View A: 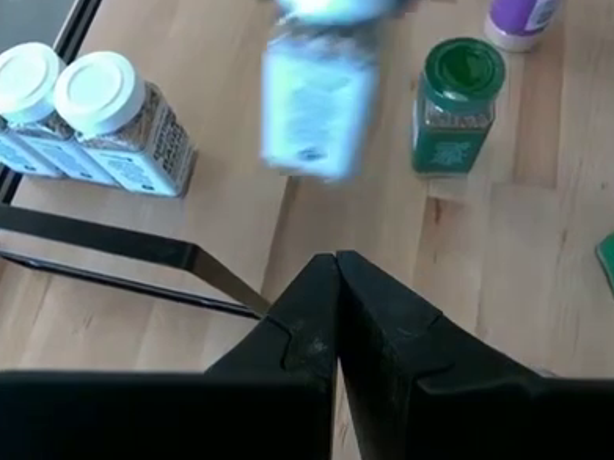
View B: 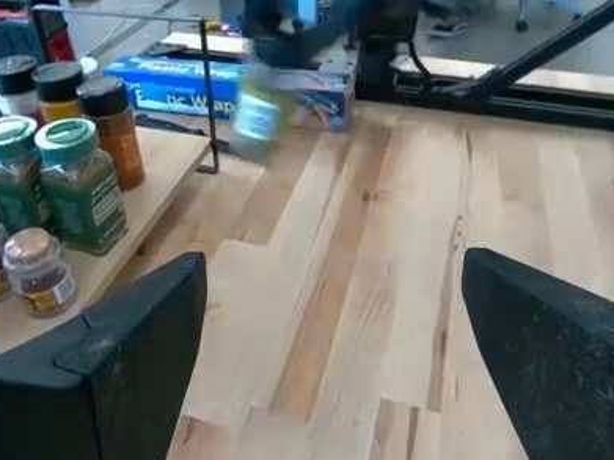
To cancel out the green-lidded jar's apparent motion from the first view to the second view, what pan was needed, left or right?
left

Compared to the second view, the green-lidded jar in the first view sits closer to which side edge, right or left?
right

